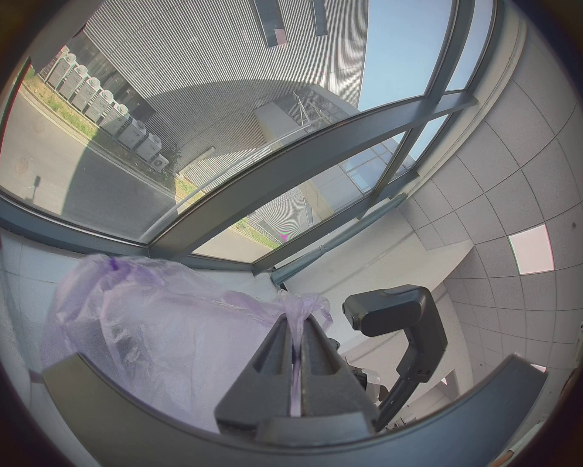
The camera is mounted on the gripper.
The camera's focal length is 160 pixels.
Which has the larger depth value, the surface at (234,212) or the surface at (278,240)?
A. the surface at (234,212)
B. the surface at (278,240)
B.
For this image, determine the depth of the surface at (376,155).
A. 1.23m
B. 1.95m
A.
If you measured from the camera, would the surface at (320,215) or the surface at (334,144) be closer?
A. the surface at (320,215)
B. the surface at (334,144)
B.
